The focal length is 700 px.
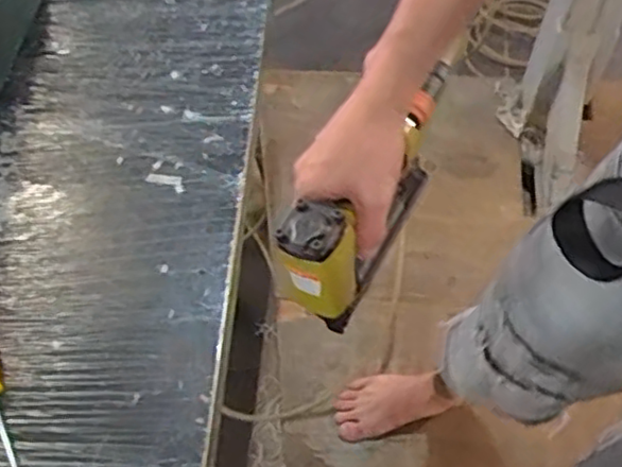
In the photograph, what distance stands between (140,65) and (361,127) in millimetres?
549

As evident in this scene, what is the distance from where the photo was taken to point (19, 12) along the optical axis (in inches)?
40.25

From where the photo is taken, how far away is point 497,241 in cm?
138.7

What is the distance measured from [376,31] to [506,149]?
2.564 ft

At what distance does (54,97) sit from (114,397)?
44.2 centimetres

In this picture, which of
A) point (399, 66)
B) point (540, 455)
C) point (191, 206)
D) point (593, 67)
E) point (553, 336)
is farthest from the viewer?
point (593, 67)

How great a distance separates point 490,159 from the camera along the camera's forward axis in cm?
147.7

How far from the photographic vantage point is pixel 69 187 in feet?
2.87

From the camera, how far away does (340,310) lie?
55.3cm

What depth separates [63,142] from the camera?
909 millimetres

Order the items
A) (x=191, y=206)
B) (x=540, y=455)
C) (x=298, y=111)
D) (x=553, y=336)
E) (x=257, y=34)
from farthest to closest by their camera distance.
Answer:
(x=298, y=111) > (x=540, y=455) > (x=257, y=34) > (x=191, y=206) > (x=553, y=336)

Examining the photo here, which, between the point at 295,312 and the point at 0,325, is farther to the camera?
the point at 295,312

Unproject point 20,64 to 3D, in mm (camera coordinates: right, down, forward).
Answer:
(-417, -243, 992)

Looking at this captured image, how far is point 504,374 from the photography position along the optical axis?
65.5cm

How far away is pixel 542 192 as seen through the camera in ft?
4.62

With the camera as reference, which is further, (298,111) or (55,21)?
(298,111)

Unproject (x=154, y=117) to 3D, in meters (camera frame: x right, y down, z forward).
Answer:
(-0.205, -0.152, 0.910)

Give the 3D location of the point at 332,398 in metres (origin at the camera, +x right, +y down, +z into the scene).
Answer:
(0.037, 0.288, 1.229)

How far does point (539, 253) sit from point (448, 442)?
0.71 m

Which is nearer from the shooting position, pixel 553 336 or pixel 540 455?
pixel 553 336

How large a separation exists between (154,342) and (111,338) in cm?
4.7

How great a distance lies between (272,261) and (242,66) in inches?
19.70

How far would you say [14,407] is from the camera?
738 millimetres
